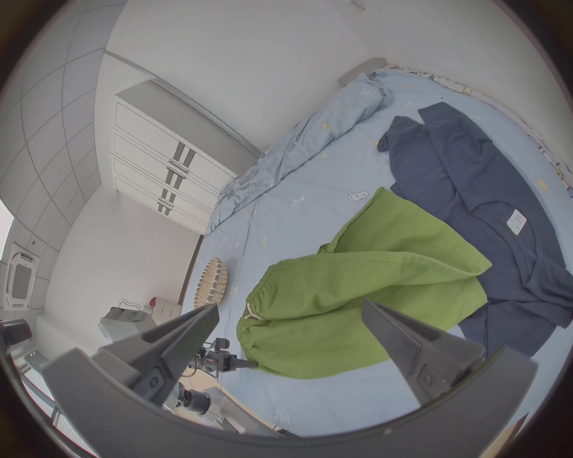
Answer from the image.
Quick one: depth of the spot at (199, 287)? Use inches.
about 28.8 in
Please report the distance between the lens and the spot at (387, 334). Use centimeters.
about 5.9 cm
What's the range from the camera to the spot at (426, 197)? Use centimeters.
about 23.4 cm
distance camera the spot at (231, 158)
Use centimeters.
about 144.5 cm
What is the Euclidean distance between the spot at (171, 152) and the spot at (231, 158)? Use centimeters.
about 60.9 cm
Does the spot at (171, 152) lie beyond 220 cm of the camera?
no
